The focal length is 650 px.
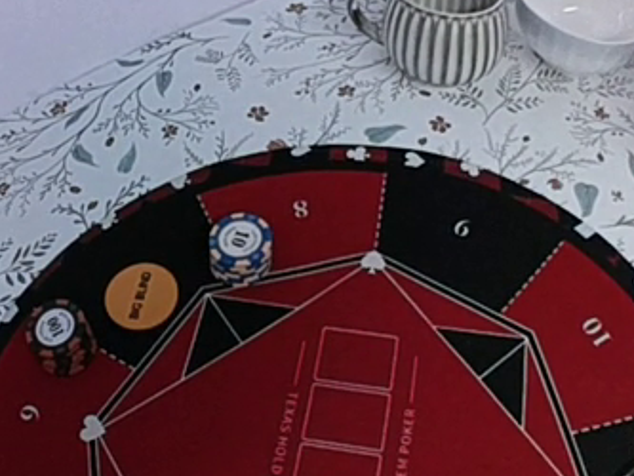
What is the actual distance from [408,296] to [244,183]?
0.142 metres

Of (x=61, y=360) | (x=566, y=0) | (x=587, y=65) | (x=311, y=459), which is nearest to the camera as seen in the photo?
(x=311, y=459)

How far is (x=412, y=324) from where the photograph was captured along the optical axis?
39.3 cm

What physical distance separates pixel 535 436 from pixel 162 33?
0.455 meters

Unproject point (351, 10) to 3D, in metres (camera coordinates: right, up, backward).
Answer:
(0.030, 0.184, -0.506)

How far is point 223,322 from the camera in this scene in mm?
395

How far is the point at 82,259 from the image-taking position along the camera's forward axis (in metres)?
0.423

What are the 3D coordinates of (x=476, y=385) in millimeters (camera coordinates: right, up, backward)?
(95, -86, -368)

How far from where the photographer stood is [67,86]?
53.1cm

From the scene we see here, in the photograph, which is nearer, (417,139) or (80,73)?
(417,139)

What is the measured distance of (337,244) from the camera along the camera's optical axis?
427 millimetres

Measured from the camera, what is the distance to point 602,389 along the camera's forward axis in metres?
0.363

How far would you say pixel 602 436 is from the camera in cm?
34.6

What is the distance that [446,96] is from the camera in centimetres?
51.0

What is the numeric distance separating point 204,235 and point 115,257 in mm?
63

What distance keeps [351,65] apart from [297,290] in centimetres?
22.1

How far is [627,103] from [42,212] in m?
0.481

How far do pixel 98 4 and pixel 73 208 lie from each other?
0.183 metres

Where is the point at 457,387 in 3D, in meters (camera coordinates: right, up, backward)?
(0.083, -0.087, -0.368)

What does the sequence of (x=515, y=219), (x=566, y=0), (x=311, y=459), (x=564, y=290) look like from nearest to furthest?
(x=311, y=459) → (x=564, y=290) → (x=515, y=219) → (x=566, y=0)

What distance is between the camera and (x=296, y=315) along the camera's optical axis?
39.8 centimetres

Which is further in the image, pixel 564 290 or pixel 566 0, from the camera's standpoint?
pixel 566 0

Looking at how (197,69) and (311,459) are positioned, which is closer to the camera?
(311,459)
